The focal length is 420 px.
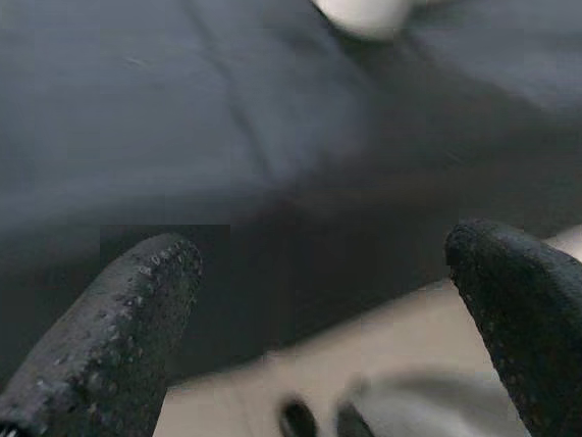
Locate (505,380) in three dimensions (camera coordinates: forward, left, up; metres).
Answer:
(0.079, -0.041, -0.031)

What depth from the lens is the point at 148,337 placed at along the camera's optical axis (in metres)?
0.071

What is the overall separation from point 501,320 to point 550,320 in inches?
0.55

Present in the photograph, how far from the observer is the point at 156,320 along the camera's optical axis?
0.075 metres

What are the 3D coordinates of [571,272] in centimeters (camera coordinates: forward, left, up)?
(6.9, -4.8, -0.9)

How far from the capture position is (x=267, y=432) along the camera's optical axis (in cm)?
71.3

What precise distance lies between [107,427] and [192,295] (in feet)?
0.125

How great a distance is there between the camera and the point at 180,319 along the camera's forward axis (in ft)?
0.292

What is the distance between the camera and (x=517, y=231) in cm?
8.4

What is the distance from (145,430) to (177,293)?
26mm

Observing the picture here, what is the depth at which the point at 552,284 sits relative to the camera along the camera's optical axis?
6.8cm

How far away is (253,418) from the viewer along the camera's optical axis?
0.719 meters

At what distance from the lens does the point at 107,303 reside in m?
0.066

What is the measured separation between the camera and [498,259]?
3.16 inches

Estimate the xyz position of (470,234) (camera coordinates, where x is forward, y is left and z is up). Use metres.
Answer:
(0.092, -0.040, -0.004)

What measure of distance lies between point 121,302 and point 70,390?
1.5cm
